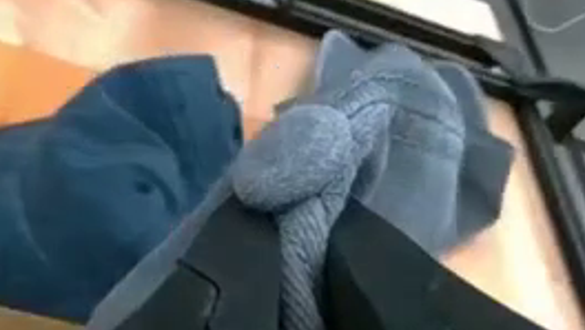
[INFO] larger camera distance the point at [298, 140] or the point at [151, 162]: The point at [151, 162]
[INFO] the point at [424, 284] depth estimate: 7.3 centimetres
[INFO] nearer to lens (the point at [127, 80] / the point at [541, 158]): The point at [127, 80]
